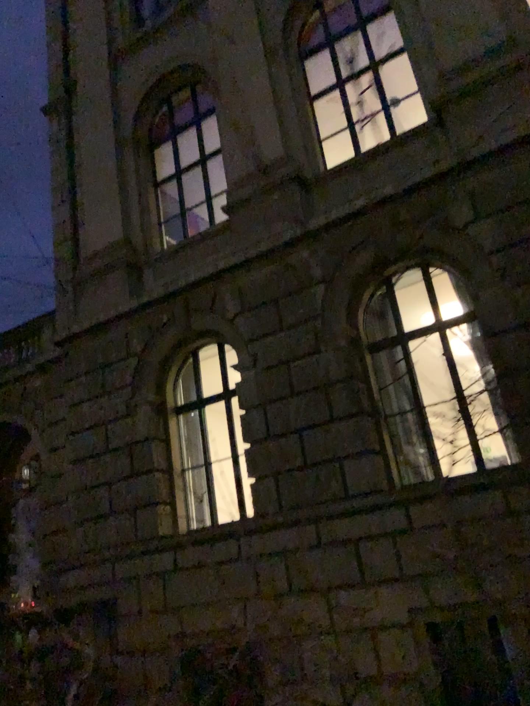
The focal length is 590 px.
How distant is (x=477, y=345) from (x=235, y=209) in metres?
1.05

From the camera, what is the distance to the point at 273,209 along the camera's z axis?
0.85 m

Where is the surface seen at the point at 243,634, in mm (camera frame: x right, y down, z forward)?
(-36, 496, 1015)

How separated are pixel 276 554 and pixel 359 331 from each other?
0.48 m

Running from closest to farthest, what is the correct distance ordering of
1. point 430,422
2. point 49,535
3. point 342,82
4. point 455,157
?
point 342,82 → point 455,157 → point 49,535 → point 430,422

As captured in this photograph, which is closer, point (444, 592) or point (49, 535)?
point (49, 535)

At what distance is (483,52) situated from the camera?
88 centimetres

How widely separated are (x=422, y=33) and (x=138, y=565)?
1.08m

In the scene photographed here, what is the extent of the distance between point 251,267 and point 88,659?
87 centimetres

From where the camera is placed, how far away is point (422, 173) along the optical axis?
0.82 m

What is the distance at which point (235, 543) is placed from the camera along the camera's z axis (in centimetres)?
124

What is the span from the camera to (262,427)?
113 cm

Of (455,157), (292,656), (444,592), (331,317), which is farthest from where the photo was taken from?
(444,592)

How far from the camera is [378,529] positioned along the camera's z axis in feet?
3.77

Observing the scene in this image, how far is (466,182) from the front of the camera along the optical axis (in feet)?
2.64

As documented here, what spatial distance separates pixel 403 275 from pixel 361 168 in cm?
16

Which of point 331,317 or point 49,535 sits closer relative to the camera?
point 331,317

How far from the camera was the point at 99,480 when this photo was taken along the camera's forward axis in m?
1.05

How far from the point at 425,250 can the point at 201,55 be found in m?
0.45

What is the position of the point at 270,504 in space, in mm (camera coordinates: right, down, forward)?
(13, 313, 1163)

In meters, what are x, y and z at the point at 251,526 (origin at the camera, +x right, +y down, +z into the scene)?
(-0.03, 0.37, 1.20)

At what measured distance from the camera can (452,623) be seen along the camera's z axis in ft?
5.42

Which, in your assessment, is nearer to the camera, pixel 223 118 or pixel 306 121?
pixel 306 121
